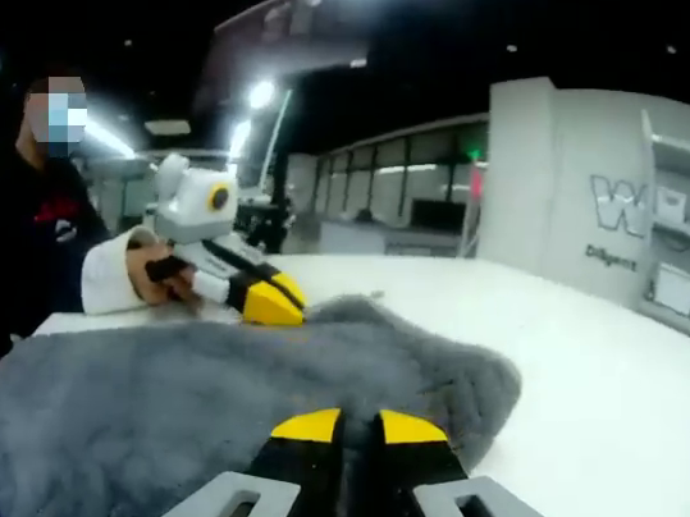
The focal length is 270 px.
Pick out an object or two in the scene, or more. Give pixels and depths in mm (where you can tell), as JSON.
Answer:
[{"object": "towel", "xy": [167, 405], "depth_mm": 96}, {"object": "person", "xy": [13, 225]}]

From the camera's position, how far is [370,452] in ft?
0.292

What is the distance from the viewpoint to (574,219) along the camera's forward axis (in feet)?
5.605

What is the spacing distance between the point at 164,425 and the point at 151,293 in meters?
0.211

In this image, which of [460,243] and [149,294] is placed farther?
[460,243]

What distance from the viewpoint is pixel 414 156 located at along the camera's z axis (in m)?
3.974

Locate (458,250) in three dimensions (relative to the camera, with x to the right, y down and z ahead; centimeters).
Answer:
(113.1, -10.0, 254.1)

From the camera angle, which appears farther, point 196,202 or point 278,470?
point 196,202

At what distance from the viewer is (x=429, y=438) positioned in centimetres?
8.0

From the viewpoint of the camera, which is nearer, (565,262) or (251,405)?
(251,405)

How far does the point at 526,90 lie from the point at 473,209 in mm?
1420

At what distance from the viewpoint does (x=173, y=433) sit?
0.085 meters

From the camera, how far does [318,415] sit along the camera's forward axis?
0.324 ft

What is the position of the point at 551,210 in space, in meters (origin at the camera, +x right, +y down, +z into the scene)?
(1.792, -0.475, 1.855)

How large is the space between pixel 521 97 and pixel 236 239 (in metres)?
2.881

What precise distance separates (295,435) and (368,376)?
0.057 meters

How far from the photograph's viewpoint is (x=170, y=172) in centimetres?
19.7

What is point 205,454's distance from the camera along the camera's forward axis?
8.0 centimetres
